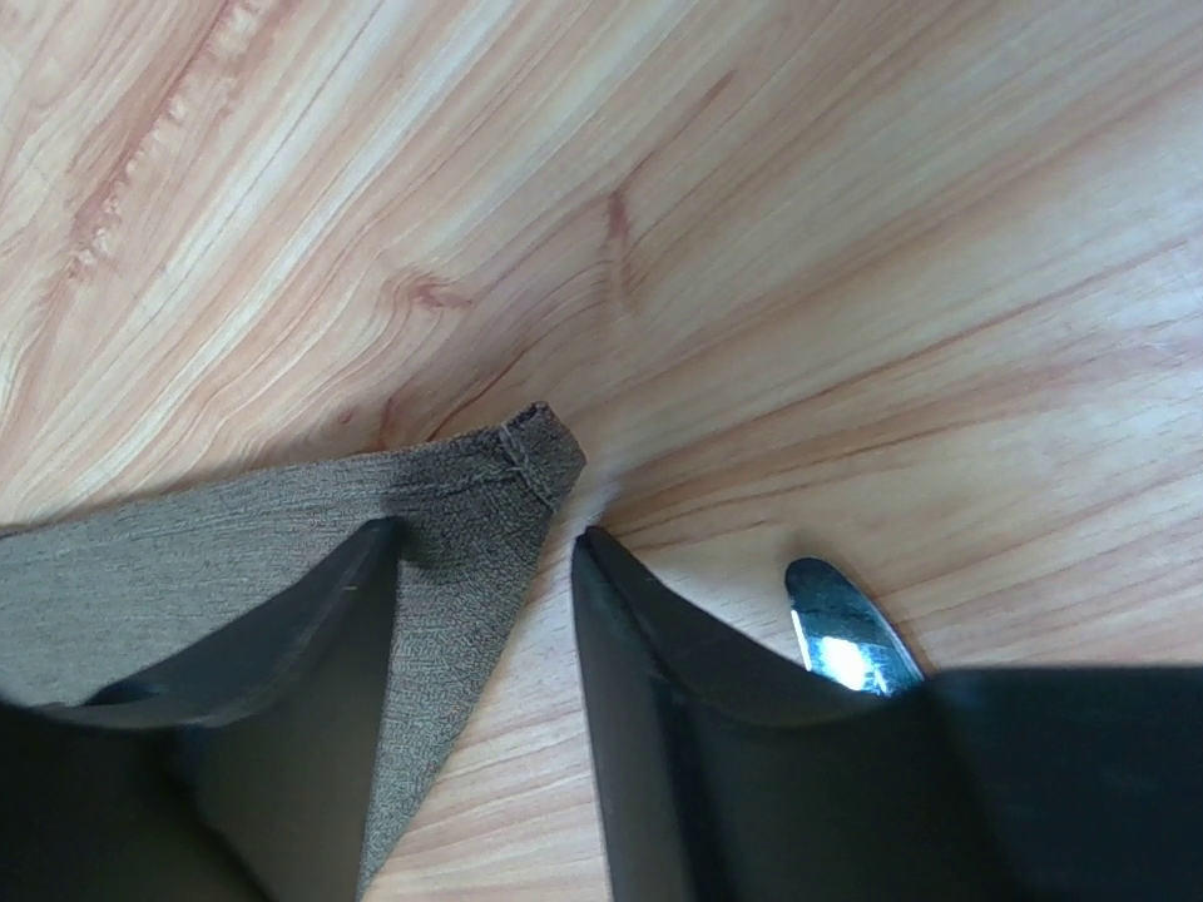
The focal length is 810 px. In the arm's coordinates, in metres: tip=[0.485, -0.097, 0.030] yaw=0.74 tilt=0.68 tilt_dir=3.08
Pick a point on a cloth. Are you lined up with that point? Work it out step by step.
Cloth: pixel (34, 611)
Going straight down, the gripper lands at: (501, 527)
Error right in the image: about -0.188 m
Error up in the image: about -0.086 m
Image right, in the arm's axes = (cos(yaw), sin(yaw)) = (cos(0.74), sin(0.74)) = (0.738, 0.674)
Image up, in the arm's axes = (-sin(yaw), cos(yaw)) = (-0.674, 0.738)
Move = error right * image right + error up * image up = -0.188 * (0.738, 0.674) + (-0.086) * (-0.674, 0.738) = (-0.081, -0.190) m
Goal = tip + move = (0.485, -0.097) + (-0.081, -0.190) = (0.404, -0.287) m
Length of the move = sqrt((-0.081)^2 + (-0.190)^2) = 0.207 m
Lined up (within 0.02 m)? 0.207 >= 0.02, so no
